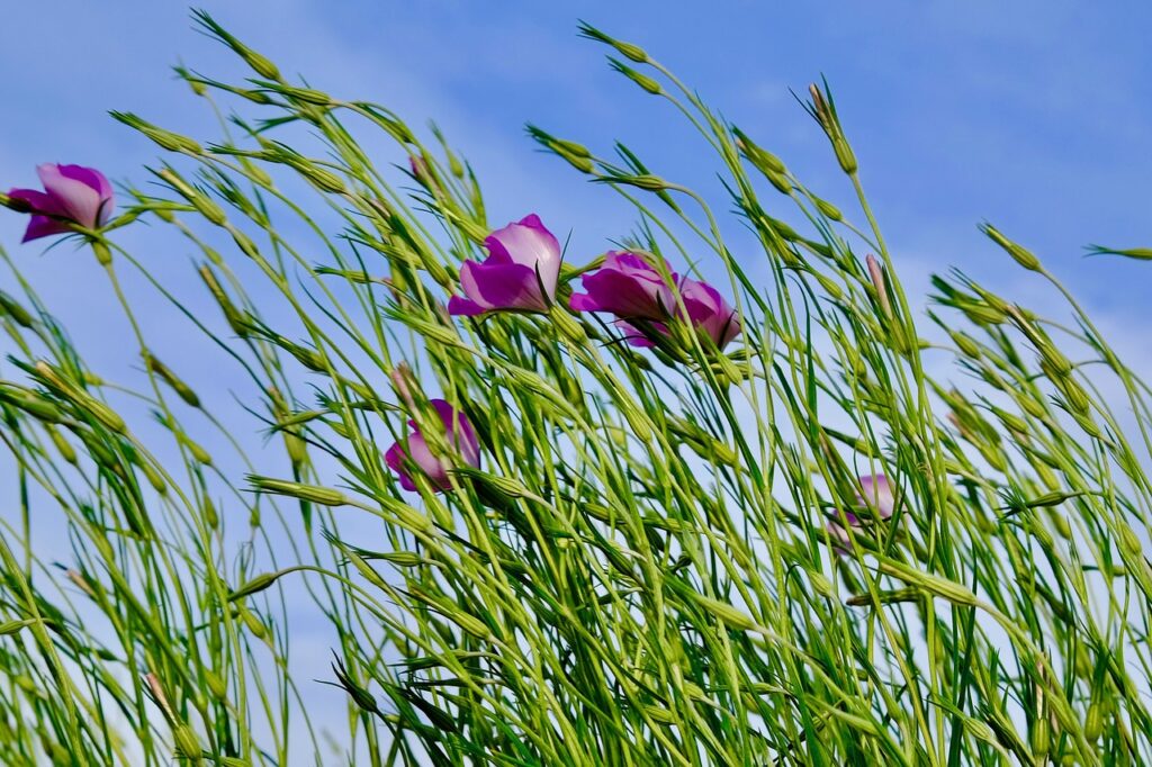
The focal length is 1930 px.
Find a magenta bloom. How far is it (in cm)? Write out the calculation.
Position in the image: (654, 301)
Opposite edges: (584, 283), (738, 323)
Apparent span = √((738 - 584)² + (323 - 283)²) = 159 px
True span ≈ 5.6 cm
Distance = focal length · true span / apparent span = 1930 · 5.6 / 159 = 68.0 cm
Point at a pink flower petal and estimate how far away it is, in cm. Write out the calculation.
Position in the image: (502, 287)
Opposite edges: (460, 276), (542, 297)
Apparent span = √((542 - 460)² + (297 - 276)²) = 85 px
True span ≈ 3.0 cm
Distance = focal length · true span / apparent span = 1930 · 3.0 / 85 = 68.1 cm
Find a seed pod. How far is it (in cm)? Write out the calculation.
Position in the image: (297, 490)
Opposite edges: (248, 480), (347, 499)
Apparent span = √((347 - 248)² + (499 - 480)²) = 101 px
True span ≈ 3.2 cm
Distance = focal length · true span / apparent span = 1930 · 3.2 / 101 = 61.1 cm
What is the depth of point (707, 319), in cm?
70.3
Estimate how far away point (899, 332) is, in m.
0.68
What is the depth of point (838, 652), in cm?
65.5
